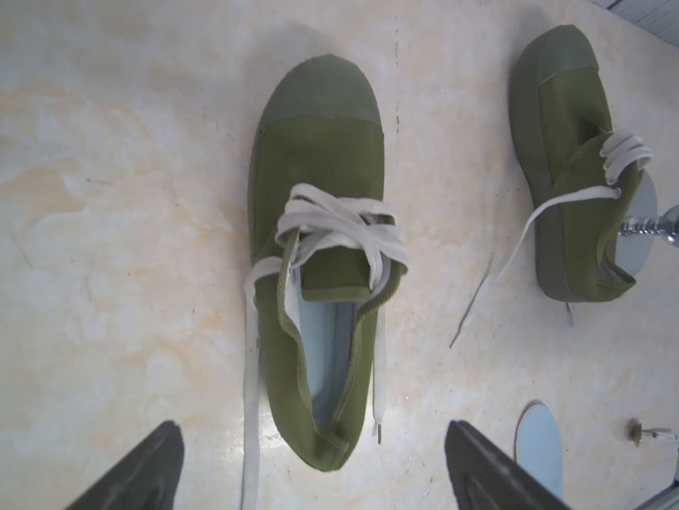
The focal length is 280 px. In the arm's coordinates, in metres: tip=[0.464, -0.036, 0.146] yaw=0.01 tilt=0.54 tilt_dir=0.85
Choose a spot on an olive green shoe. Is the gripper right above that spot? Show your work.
Olive green shoe: pixel (581, 163)
Spot straight below the gripper: (241, 326)
Offset right in the picture ≈ 0.291 m
Offset up in the picture ≈ 0.126 m
Picture right, in the arm's axes = (cos(yaw), sin(yaw)) = (cos(0.01), sin(0.01)) = (1.000, 0.010)
Picture up, in the arm's axes = (-sin(yaw), cos(yaw)) = (-0.010, 1.000)
Move = offset right × picture right + offset up × picture up = 0.291 × (1.000, 0.010) + 0.126 × (-0.010, 1.000) = (0.290, 0.129) m
Target = tip + move = (0.464, -0.036) + (0.290, 0.129) = (0.754, 0.093) m
Distance to move = √(0.290² + 0.129²) = 0.317 m
Lined up (within 0.02 m)? 0.317 ≥ 0.02, so no
